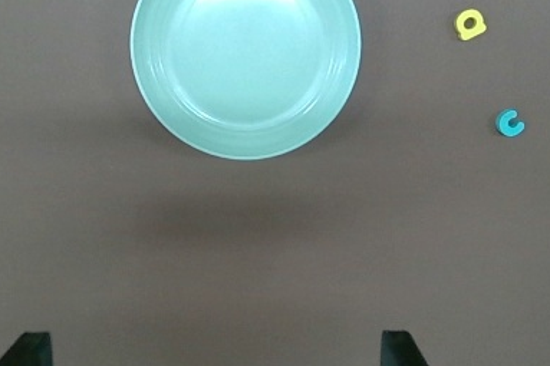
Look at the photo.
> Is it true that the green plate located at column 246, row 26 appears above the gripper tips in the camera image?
Yes.
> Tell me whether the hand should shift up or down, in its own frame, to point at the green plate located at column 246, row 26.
Up.
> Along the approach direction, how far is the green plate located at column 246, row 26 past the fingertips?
Approximately 13.5 in.
